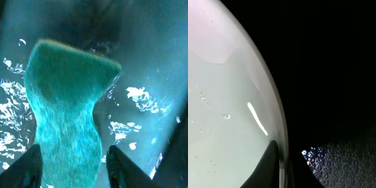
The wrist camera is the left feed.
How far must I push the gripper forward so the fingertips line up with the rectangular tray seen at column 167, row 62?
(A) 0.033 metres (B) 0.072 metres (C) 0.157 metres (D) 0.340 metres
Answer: B
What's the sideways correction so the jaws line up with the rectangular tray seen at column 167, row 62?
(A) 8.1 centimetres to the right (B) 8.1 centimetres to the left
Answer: A
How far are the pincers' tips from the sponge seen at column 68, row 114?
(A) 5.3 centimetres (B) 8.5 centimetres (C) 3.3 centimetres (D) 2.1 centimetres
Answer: C
